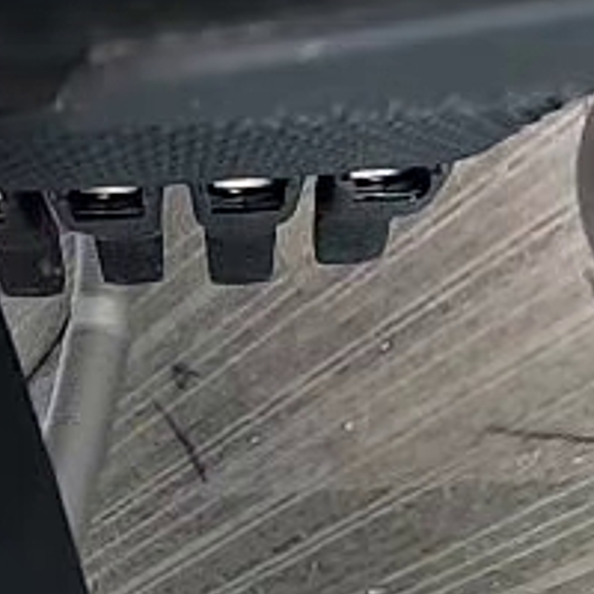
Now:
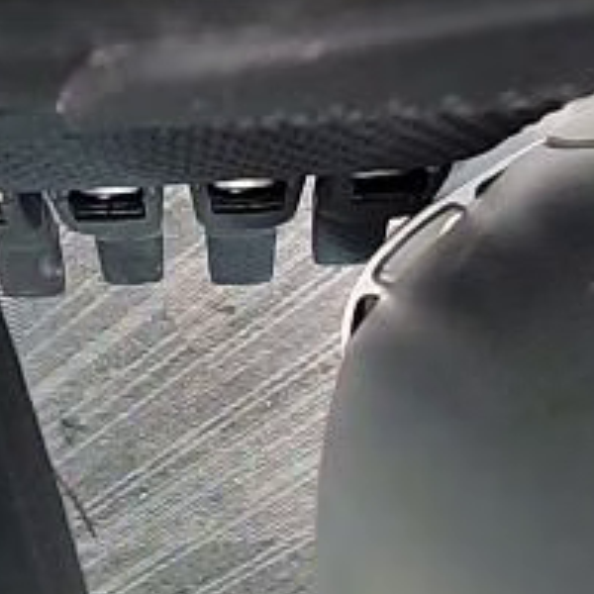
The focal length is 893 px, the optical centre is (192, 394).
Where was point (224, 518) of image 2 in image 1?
[336, 465]
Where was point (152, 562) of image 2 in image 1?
[263, 508]
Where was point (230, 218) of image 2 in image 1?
on the gripper
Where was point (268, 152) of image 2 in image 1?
on the gripper
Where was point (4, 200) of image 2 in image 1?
on the gripper
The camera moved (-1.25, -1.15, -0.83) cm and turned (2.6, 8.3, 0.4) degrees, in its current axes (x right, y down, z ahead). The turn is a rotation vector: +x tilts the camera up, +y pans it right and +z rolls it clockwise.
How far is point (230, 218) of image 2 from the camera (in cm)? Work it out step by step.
Same point in image 1: it moves with the camera, so can't triangulate
Depth by eye ≈ 11.2 cm
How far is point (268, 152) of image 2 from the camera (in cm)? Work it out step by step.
Same point in image 1: it moves with the camera, so can't triangulate
Depth by eye ≈ 9.1 cm
